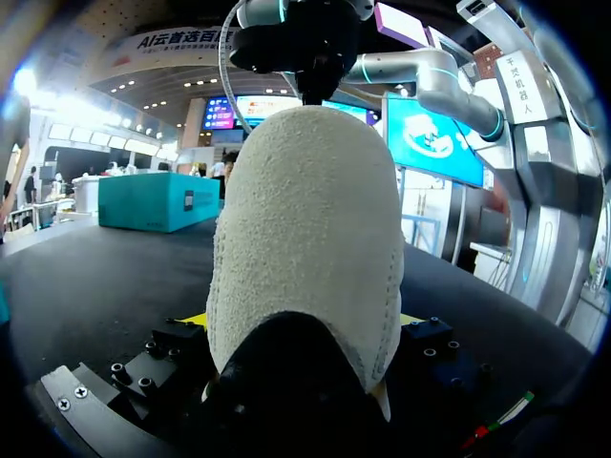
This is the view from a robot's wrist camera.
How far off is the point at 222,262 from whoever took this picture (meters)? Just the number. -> 0.064
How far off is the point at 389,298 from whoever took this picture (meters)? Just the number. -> 0.063
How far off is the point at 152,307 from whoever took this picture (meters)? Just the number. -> 0.137
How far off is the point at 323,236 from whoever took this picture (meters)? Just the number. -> 0.061
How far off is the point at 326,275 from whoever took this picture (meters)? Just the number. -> 0.058
